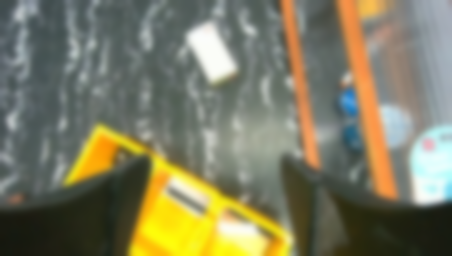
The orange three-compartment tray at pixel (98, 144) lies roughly 32.9 cm from the fingertips.
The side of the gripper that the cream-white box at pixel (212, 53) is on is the left.
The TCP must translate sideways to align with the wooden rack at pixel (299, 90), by 13.9 cm right.
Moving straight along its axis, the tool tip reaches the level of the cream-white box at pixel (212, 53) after 30.0 cm.
